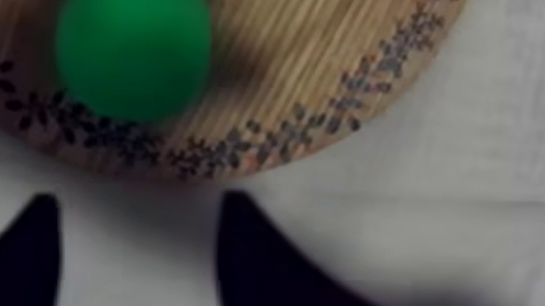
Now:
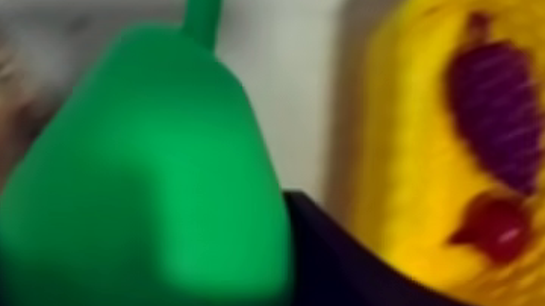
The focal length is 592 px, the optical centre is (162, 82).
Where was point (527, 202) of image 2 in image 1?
out of view
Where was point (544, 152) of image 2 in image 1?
out of view
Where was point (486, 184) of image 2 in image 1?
out of view
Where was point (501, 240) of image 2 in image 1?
out of view
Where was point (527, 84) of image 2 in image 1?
out of view
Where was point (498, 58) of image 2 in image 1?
out of view
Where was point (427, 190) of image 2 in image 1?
out of view
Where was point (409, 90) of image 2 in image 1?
out of view
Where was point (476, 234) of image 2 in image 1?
out of view
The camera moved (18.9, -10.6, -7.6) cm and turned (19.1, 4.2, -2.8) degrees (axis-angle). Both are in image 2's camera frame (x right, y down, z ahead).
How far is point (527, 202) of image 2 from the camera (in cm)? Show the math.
In image 1: out of view, so can't triangulate
Estimated depth ≈ 34.4 cm
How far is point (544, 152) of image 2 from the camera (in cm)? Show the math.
In image 1: out of view, so can't triangulate
Estimated depth ≈ 34.1 cm
